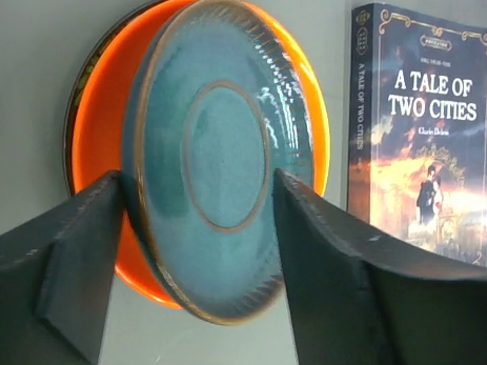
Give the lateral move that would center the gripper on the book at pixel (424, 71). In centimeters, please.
Right 17.0 cm
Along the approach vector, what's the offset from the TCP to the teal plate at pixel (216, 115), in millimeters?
45 mm
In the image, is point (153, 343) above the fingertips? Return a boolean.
False
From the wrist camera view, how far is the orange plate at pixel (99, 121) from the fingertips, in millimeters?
49 mm
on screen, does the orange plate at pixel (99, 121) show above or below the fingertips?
Above
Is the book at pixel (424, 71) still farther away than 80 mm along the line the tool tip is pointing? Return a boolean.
True
